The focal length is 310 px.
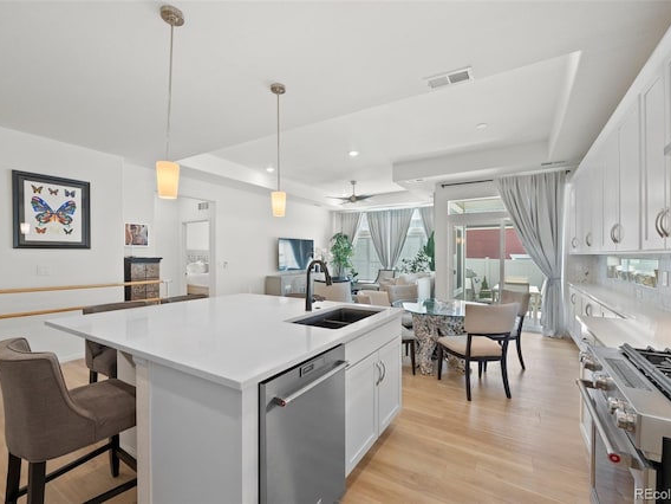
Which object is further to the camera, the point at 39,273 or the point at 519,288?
the point at 519,288

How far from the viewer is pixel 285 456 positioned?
1.19 metres

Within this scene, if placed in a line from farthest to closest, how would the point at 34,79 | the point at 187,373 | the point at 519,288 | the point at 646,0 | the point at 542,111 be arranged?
the point at 519,288
the point at 542,111
the point at 34,79
the point at 646,0
the point at 187,373

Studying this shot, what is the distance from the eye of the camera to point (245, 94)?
2.61m

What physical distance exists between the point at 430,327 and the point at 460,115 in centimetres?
238

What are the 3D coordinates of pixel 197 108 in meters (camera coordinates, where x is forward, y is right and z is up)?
(2.86, -1.28, 1.34)

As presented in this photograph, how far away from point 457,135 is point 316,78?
248 cm

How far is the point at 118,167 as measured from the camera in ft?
13.8

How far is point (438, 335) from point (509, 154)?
9.62 feet

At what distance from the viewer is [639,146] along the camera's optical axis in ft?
6.44

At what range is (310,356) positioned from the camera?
1.31 meters

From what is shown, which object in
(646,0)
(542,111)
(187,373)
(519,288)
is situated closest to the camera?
(187,373)

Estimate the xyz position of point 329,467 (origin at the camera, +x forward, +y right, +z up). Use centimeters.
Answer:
(145, -3, -102)

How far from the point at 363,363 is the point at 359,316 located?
0.55m

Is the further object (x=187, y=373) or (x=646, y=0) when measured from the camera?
(x=646, y=0)

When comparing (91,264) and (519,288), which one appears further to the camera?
(519,288)

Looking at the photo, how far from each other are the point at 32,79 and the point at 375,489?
3760 millimetres

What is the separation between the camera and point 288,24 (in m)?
1.81

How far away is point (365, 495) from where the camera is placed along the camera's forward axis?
1.67m

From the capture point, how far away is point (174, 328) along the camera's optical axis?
5.53ft

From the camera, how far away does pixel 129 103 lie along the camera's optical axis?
2783mm

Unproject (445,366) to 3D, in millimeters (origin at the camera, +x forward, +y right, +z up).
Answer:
(3594, 1283, -1327)

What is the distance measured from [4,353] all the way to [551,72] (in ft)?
12.8
